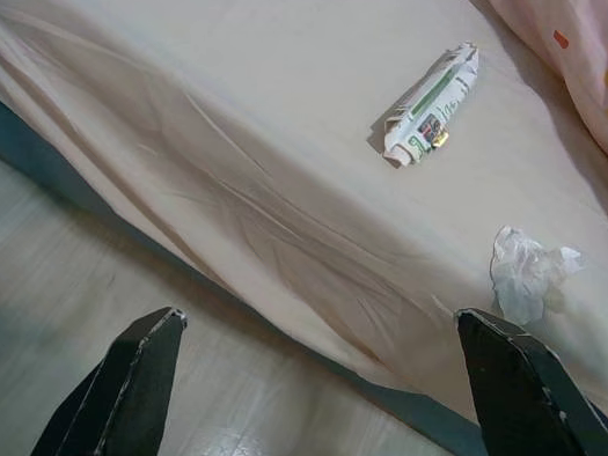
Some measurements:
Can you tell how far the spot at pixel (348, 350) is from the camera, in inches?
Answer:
19.4 inches
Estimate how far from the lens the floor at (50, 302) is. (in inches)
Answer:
26.1 inches
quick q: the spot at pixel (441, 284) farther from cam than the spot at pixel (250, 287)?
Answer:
No
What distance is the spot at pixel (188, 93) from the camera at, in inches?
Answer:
13.7 inches
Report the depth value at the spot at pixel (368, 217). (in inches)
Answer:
14.2 inches
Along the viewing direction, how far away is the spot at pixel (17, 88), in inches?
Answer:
16.1 inches
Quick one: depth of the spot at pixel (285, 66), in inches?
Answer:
15.0 inches
